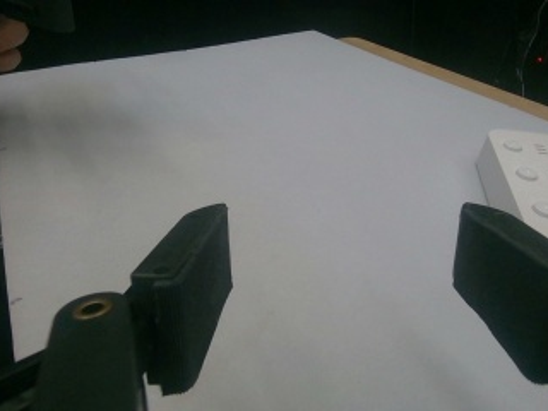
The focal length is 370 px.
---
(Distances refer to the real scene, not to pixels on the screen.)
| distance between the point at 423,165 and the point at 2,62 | 370 mm |
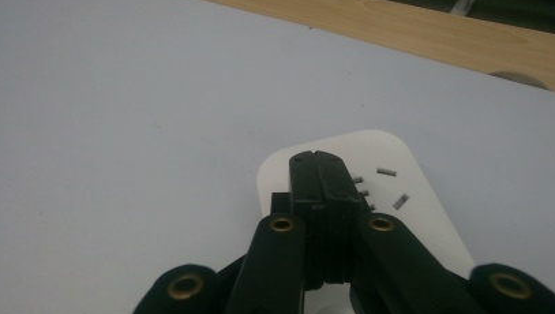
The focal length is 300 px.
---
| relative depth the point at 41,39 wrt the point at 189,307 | 213 mm |
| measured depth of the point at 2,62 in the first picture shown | 328 mm |
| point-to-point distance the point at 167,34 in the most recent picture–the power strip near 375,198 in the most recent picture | 221 mm |
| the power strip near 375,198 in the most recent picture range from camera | 110 mm |
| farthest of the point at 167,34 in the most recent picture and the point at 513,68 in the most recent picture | the point at 167,34 in the most recent picture |
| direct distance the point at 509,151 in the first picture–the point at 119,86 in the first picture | 427 mm |
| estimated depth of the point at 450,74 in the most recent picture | 187 mm |
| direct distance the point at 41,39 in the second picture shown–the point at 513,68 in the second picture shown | 385 mm |
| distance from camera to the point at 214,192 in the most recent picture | 156 mm |
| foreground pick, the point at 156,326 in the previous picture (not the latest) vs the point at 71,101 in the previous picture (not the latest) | the point at 156,326 in the previous picture (not the latest) |
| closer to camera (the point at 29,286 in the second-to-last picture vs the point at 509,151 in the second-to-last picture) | the point at 29,286 in the second-to-last picture |
